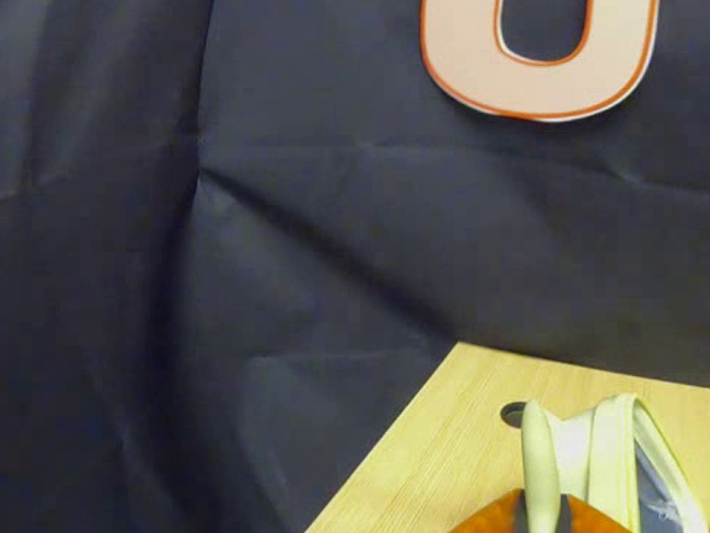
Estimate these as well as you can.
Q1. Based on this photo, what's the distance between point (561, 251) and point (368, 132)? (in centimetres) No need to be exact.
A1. 31

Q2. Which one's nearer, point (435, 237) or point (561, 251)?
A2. point (561, 251)

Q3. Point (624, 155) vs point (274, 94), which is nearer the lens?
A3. point (624, 155)

